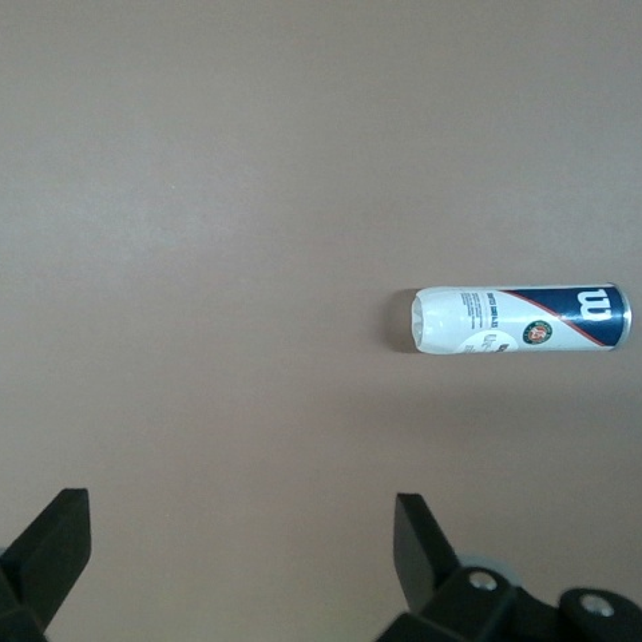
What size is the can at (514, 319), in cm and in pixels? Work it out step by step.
True size ≈ 22.5 cm
Endpoints: (411, 321), (630, 317)
Size in pixels = sqrt((630 - 411)^2 + (321 - 317)^2) = 219 px
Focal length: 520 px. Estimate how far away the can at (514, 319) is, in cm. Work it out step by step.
Distance from the camera = focal length * true size / size in pixels = 520 * 22.5 / 219 = 53.4 cm
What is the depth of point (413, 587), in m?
0.13
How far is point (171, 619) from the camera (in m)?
0.68
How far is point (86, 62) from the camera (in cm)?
60.5
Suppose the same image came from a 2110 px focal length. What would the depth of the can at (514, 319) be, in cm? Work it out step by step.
Distance from the camera = focal length * true size / size in pixels = 2110 * 22.5 / 219 = 216.8 cm
